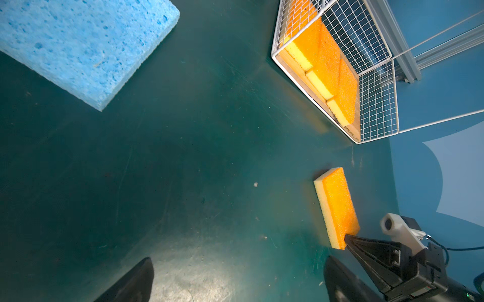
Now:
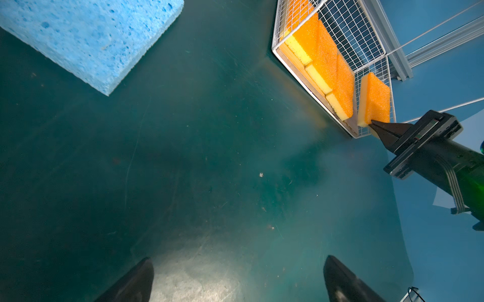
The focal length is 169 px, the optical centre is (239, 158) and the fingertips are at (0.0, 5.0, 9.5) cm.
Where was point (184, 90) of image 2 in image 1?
[178, 102]
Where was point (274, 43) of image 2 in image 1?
[274, 49]
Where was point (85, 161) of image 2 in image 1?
[77, 176]
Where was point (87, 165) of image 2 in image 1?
[79, 181]
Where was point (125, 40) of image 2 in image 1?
[119, 56]
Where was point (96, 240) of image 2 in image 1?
[88, 253]
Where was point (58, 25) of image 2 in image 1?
[52, 45]
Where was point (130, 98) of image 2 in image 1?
[123, 113]
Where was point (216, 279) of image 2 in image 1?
[206, 288]
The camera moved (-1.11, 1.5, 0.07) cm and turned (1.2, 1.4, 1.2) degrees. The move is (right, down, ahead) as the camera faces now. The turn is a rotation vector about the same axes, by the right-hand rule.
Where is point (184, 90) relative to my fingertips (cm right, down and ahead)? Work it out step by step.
Same point in image 1: (178, 102)
Lens distortion: small
With the camera's turn undone = (178, 102) rotated by (-1.2, -1.4, -1.2) degrees = (173, 107)
Shift in y = 107 − 90 = 17 px
Pixels from centre = 107 − 158 = -51 px
Depth = (focal length × move down − pixels from centre × move ahead) ÷ shift = (169 × 1.5 − (-51) × 0.07) ÷ 17 = (253.5 − (-3.57)) ÷ 17 = 257.07 ÷ 17 = 15.1 cm
Right of the camera ≈ -5.0 cm
Down from the camera ≈ -5.7 cm
From the fingertips = (right, down, depth) − fingertips = (-5.0, -5.7, 15.1) − (0.0, 5.0, 9.5) = (-5.0, -10.7, 5.6) cm
Between the fingers? no
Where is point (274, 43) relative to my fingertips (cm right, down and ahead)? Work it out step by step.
Same point in image 1: (274, 49)
Lens distortion: small, but non-square pixels can throw off triangulation
Depth ≈ 25.2 cm
Right of the camera ≈ 5.3 cm
Down from the camera ≈ -16.0 cm
From the fingertips = (right, down, depth) − fingertips = (5.3, -16.0, 25.2) − (0.0, 5.0, 9.5) = (5.3, -21.0, 15.7) cm
Between the fingers? no
